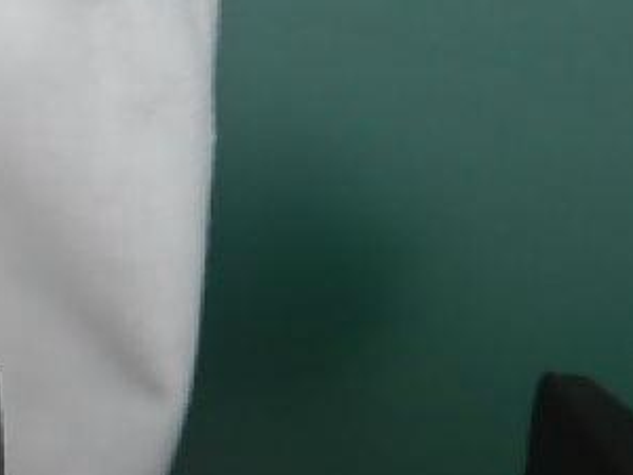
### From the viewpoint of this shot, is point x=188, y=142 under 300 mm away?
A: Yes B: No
A

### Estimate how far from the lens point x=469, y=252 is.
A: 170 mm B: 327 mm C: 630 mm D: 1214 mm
A

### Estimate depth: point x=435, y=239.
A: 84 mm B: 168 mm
B

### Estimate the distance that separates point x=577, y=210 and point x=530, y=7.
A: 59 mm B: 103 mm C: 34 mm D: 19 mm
C

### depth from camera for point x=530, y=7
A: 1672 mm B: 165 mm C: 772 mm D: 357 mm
B

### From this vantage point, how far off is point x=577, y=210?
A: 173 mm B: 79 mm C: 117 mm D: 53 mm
A

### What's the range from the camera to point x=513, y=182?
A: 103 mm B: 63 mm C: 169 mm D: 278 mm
C

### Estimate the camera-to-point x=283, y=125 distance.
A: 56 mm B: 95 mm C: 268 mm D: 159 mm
D

